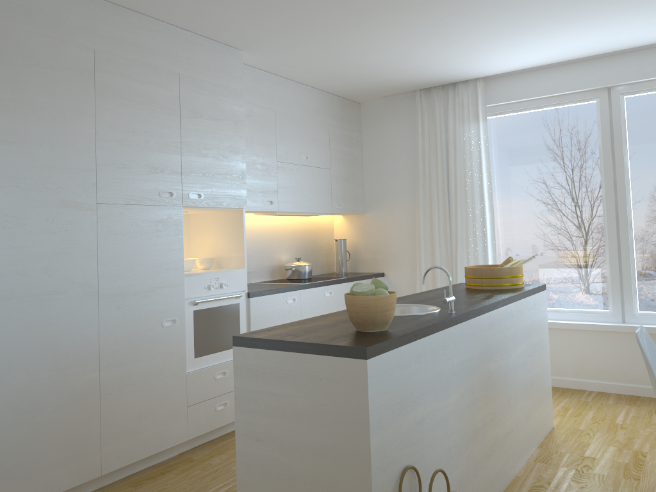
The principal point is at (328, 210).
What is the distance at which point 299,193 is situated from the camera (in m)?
4.94

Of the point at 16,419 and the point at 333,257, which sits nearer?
the point at 16,419

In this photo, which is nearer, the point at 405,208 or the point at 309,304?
the point at 309,304

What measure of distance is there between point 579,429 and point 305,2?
322 cm

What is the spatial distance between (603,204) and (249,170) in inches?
114

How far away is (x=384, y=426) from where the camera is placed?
192 centimetres

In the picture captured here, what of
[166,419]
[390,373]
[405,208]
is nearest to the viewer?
[390,373]

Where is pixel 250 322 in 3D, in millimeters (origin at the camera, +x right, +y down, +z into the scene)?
(-550, 800, 4037)

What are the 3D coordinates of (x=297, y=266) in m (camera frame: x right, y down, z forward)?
(-0.27, 0.51, 5.11)

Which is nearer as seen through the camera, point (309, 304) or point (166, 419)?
point (166, 419)

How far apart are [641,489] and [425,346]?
1.60 m

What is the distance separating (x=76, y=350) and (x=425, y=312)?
1.81 metres

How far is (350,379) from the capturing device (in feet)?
6.20

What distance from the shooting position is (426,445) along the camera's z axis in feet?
7.15

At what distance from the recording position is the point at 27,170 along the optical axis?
278 centimetres

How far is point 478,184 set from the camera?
513 centimetres

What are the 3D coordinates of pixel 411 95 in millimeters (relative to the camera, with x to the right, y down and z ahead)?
(821, -1131, 5569)

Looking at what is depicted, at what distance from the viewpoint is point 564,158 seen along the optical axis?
4.85 metres

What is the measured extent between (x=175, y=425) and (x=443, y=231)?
2934 mm

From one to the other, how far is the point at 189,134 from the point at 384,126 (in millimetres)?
2556

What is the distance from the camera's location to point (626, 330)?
174 inches

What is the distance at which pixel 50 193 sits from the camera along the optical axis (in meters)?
2.87

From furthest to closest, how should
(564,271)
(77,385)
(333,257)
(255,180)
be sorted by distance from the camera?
(333,257) → (564,271) → (255,180) → (77,385)
